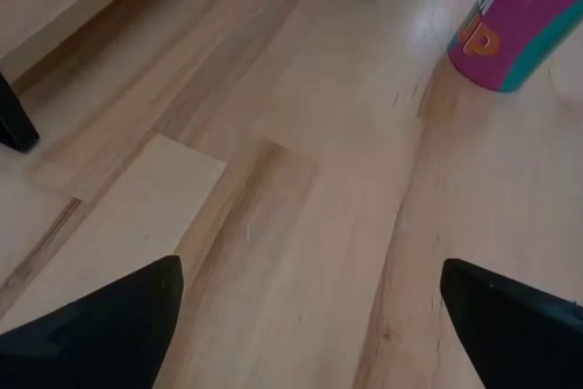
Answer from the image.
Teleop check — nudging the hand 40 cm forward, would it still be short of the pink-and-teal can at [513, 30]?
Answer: no
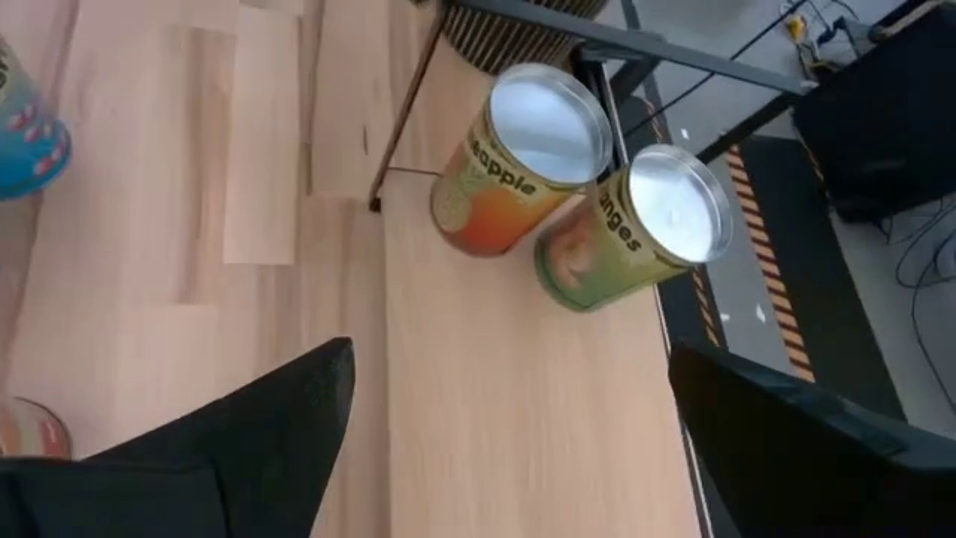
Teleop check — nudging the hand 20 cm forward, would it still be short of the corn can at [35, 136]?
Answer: no
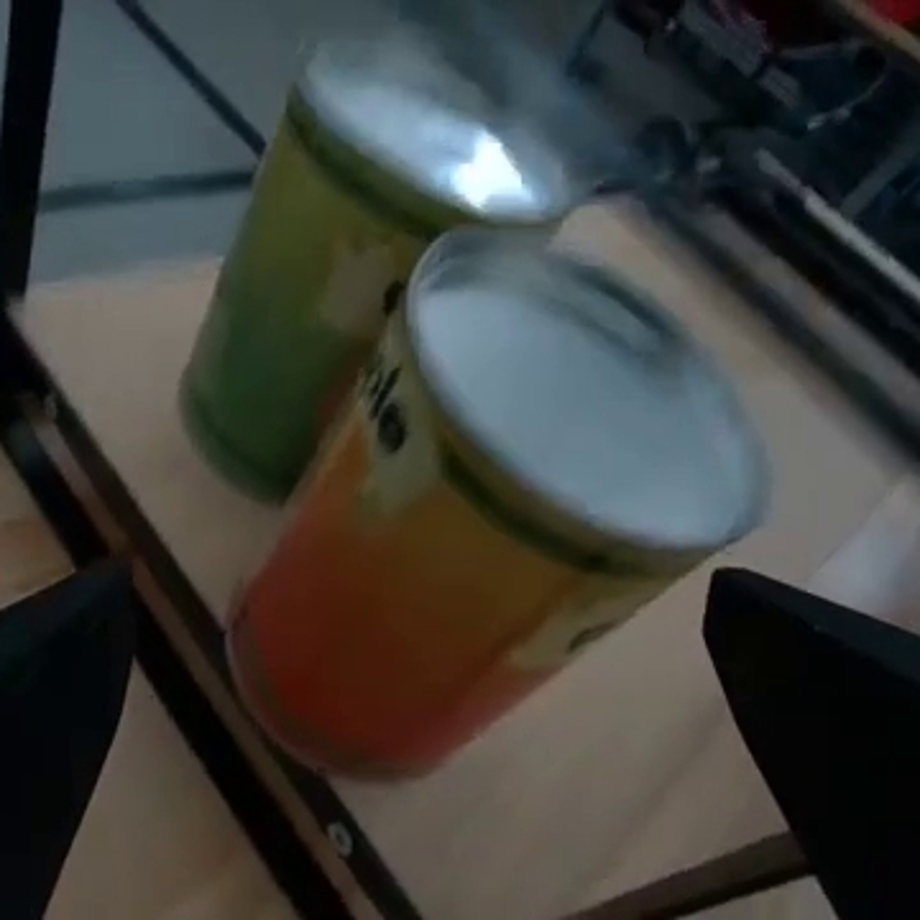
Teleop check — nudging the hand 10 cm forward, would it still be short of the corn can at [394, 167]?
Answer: no
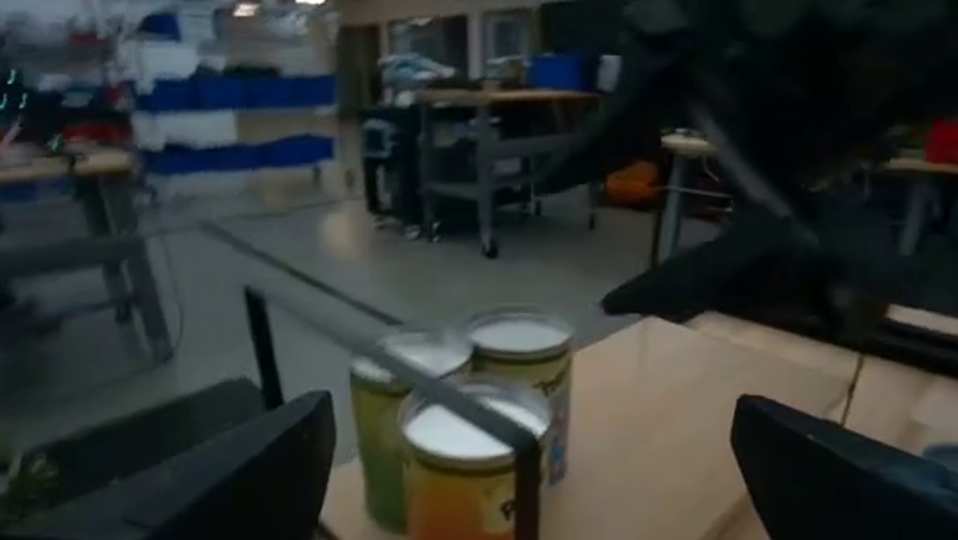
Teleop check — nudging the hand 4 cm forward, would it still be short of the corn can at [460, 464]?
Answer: yes
